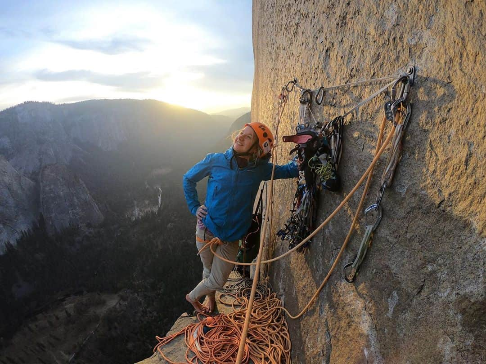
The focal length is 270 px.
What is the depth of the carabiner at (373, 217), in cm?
136.4
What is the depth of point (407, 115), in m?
1.183
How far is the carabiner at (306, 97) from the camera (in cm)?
232.8
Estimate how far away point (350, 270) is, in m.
1.572
